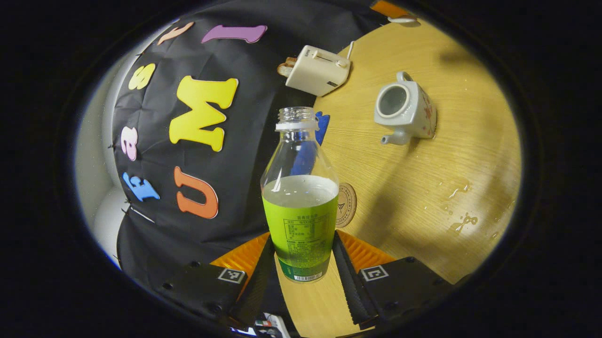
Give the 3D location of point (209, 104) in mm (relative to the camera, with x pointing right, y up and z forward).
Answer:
(-331, 274, 415)

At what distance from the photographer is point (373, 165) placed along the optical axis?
23.6cm

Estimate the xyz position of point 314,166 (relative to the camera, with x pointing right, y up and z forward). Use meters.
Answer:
(0.009, 0.003, 0.095)

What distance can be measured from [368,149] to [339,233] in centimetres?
19.5

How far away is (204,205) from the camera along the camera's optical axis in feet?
1.931

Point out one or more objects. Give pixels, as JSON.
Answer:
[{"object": "teapot", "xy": [405, 112]}, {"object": "counter", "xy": [452, 141]}]

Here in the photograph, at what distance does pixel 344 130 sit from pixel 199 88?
540 mm

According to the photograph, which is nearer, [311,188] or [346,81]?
[311,188]

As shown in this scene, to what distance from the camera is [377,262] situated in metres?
0.075

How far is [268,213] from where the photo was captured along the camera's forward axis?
100mm

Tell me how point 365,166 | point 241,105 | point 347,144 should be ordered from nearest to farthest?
1. point 365,166
2. point 347,144
3. point 241,105

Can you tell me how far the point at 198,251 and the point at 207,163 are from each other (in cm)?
62.4

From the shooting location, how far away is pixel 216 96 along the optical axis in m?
0.406

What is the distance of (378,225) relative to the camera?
0.188 meters

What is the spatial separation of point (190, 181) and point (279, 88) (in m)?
0.577

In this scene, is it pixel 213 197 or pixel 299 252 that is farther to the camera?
pixel 213 197

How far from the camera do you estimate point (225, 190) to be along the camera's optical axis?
57.3 cm

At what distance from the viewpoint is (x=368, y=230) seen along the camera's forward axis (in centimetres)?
20.3
